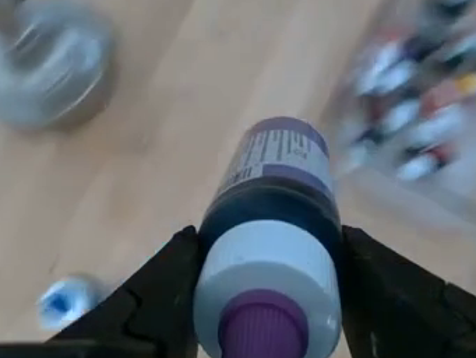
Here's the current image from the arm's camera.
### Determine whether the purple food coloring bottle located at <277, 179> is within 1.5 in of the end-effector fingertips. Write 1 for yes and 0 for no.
1

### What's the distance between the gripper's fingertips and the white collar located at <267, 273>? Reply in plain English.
The separation between the fingertips and the white collar located at <267, 273> measures 27 mm.

